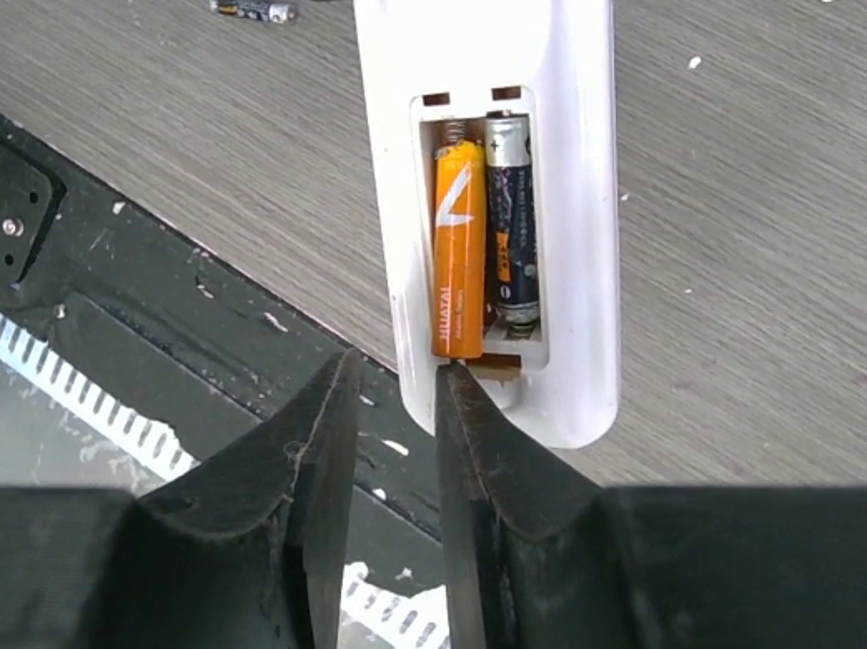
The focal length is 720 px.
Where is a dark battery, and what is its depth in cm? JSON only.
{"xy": [515, 297], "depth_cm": 14.6}
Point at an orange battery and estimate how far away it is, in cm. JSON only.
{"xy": [460, 185], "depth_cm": 14.0}
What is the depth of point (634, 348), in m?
0.325
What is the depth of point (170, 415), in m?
0.395
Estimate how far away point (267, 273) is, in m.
0.370
